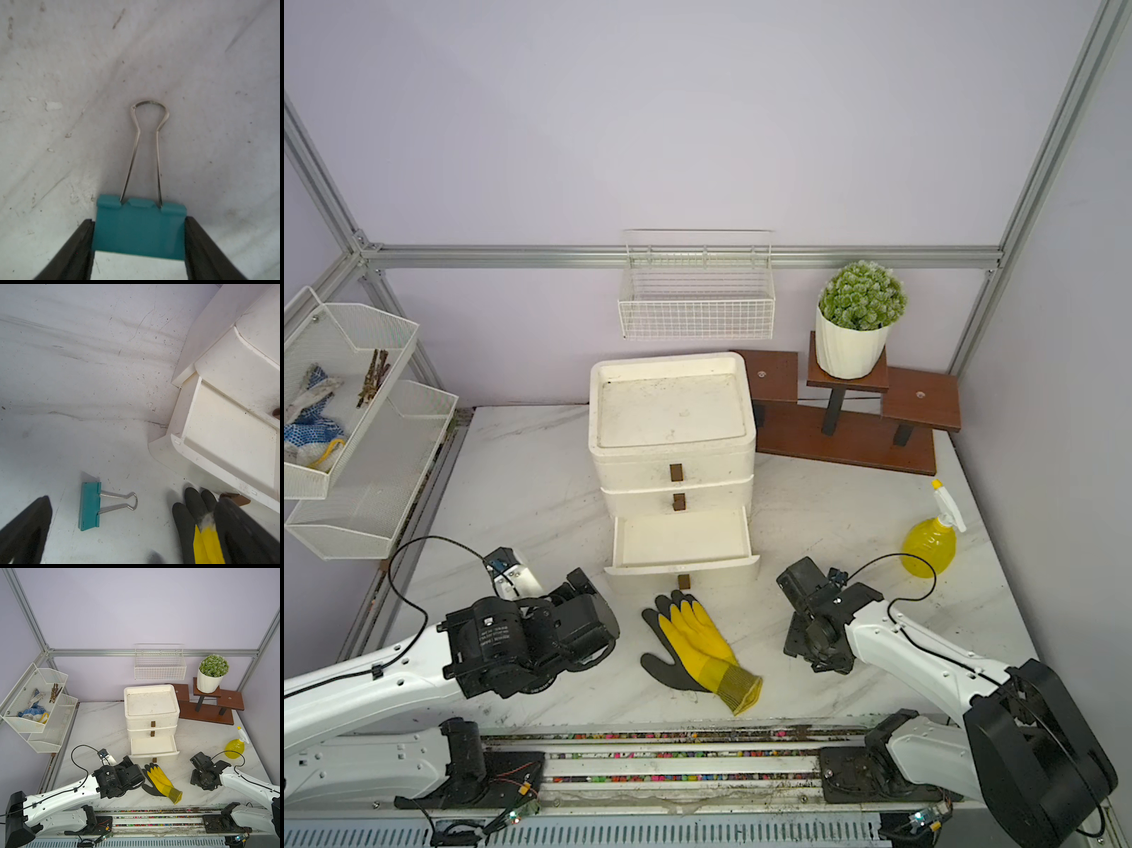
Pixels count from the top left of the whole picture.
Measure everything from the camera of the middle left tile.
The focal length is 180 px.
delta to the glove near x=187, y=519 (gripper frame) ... 2.7 inches to the right; 5.7 inches down; 3.3 inches forward
